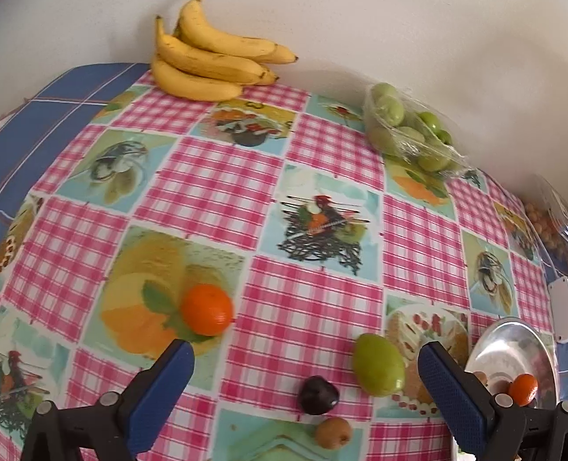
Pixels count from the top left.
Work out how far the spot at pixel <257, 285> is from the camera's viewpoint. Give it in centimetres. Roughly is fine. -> about 21cm
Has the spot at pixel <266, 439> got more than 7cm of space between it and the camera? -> yes
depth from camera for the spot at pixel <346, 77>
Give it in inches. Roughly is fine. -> about 15in
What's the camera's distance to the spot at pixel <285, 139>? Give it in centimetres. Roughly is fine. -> about 32cm
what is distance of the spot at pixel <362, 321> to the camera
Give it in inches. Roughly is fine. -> about 8in
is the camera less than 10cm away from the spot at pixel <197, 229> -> no
